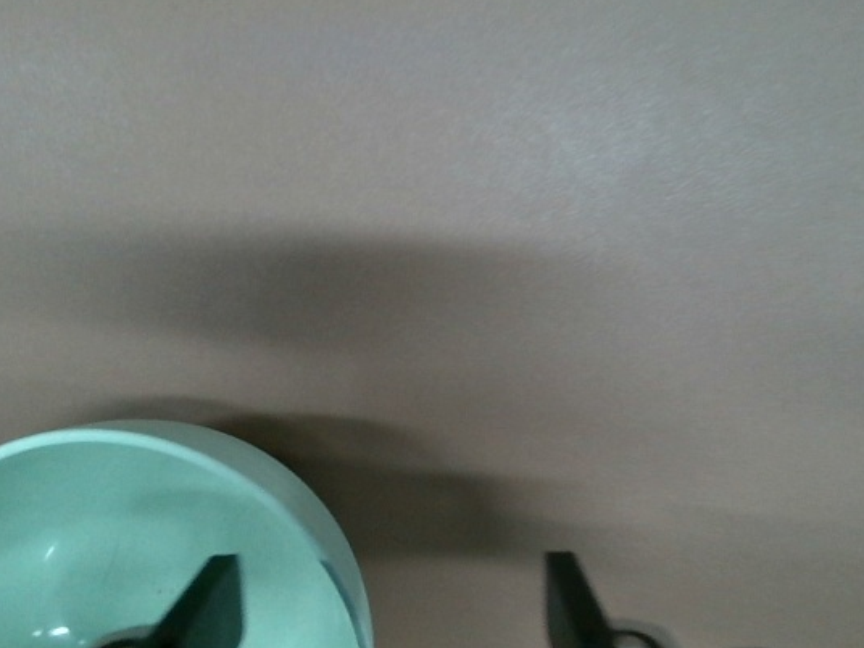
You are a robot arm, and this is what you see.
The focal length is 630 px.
Input: In gripper-forward terms, how far away is the bowl at (79, 553) from the tips?
A. 4.3 cm
B. 7.8 cm
Output: A
Input: If I wanted my jaws lined up with the bowl at (79, 553), how far would I slide sideways?
A. right: 10.8 cm
B. left: 10.8 cm
Output: B
